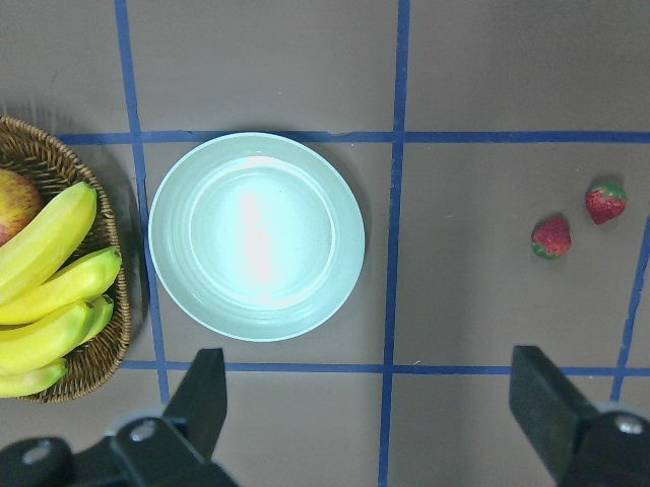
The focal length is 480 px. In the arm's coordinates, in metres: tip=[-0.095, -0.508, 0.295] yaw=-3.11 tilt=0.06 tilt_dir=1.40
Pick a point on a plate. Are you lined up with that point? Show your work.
Plate: pixel (258, 238)
Going straight down, the gripper lands at: (356, 204)
Offset right in the picture ≈ -0.092 m
Offset up in the picture ≈ -0.035 m
Picture right, in the arm's axes = (cos(yaw), sin(yaw)) = (cos(-3.11), sin(-3.11)) = (-1.000, -0.032)
Picture up, in the arm's axes = (-sin(yaw), cos(yaw)) = (0.032, -1.000)
Move = offset right × picture right + offset up × picture up = -0.092 × (-1.000, -0.032) + (-0.035) × (0.032, -1.000) = (0.091, 0.038) m
Target = tip + move = (-0.095, -0.508) + (0.091, 0.038) = (-0.004, -0.470) m
Distance to move = √(0.091² + 0.038²) = 0.099 m
Lined up (within 0.02 m)? 0.099 ≥ 0.02, so no
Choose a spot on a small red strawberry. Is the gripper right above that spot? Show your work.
Small red strawberry: pixel (605, 200)
Going straight down, the gripper lands at: (356, 204)
Offset right in the picture ≈ 0.217 m
Offset up in the picture ≈ 0.001 m
Picture right, in the arm's axes = (cos(yaw), sin(yaw)) = (cos(-3.11), sin(-3.11)) = (-1.000, -0.032)
Picture up, in the arm's axes = (-sin(yaw), cos(yaw)) = (0.032, -1.000)
Move = offset right × picture right + offset up × picture up = 0.217 × (-1.000, -0.032) + 0.001 × (0.032, -1.000) = (-0.217, -0.008) m
Target = tip + move = (-0.095, -0.508) + (-0.217, -0.008) = (-0.312, -0.516) m
Distance to move = √((-0.217)² + (-0.008)²) = 0.217 m
Lined up (within 0.02 m)? 0.217 ≥ 0.02, so no
